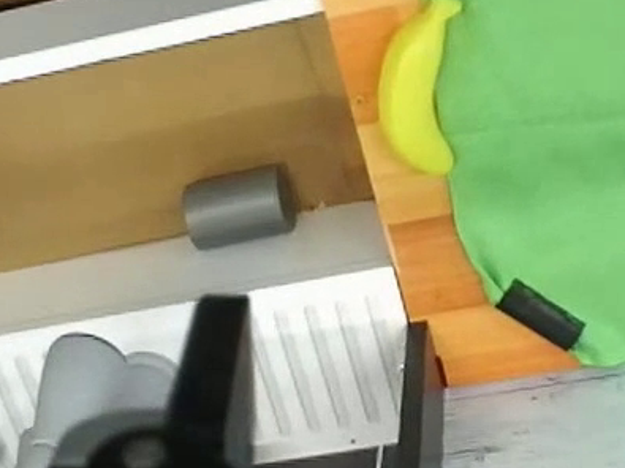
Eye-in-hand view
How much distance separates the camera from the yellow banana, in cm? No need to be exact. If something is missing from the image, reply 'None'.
Roughly 56 cm.
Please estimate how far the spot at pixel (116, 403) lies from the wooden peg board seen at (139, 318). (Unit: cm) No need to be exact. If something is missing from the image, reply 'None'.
None
